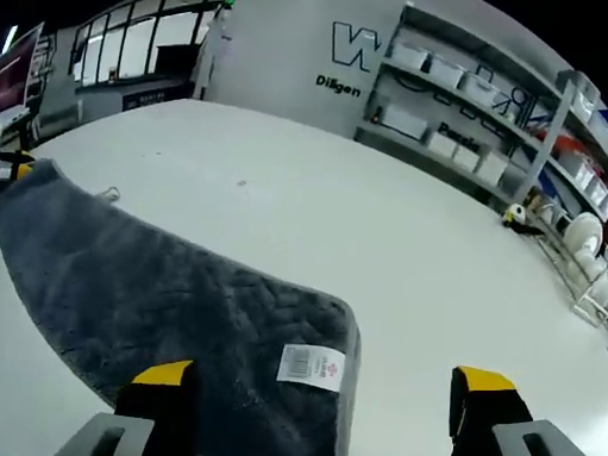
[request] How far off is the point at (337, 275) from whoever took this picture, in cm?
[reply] about 27.1cm
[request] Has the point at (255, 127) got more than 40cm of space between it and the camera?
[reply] yes
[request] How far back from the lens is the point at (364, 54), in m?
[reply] about 1.983m
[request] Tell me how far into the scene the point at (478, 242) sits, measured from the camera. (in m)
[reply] about 0.469m
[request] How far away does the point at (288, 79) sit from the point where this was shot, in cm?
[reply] about 228.0cm
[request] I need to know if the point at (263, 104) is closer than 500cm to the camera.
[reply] yes
